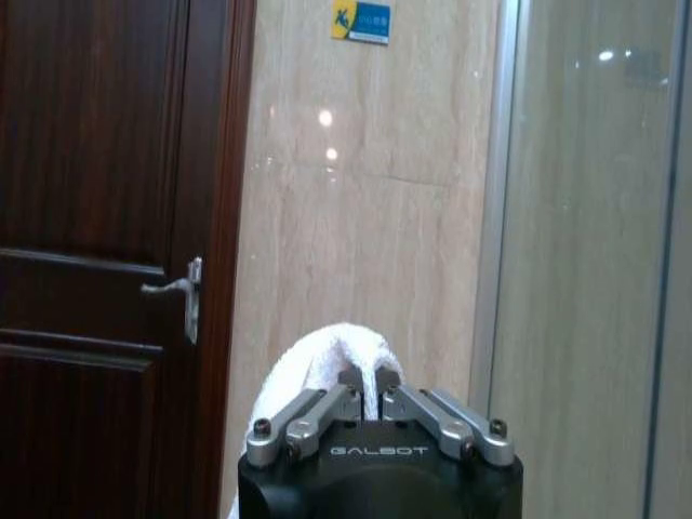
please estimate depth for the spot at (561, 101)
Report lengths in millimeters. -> 702 millimeters from the camera.
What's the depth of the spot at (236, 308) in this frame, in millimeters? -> About 732 millimeters from the camera.
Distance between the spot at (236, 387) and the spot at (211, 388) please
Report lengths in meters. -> I get 0.049 meters.
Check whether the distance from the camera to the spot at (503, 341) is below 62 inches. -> Yes.
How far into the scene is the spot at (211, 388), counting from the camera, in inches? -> It's 28.1 inches away.
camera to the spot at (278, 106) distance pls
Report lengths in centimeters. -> Looks like 73.6 centimeters.
